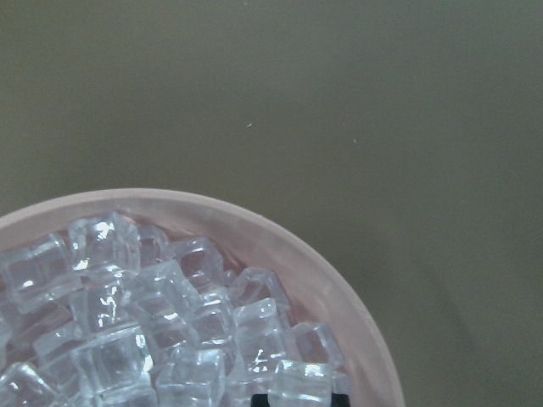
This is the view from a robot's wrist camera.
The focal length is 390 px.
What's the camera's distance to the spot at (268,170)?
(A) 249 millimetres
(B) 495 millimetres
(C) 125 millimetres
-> A
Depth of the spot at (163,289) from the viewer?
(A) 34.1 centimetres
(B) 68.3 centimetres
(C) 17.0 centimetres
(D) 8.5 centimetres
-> C
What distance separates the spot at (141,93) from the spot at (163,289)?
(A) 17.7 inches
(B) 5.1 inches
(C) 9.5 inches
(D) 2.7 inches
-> B
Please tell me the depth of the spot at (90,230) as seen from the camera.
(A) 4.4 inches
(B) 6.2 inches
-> B
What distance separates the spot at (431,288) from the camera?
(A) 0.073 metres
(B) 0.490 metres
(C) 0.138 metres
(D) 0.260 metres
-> D
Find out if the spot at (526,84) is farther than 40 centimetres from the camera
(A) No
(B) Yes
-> A
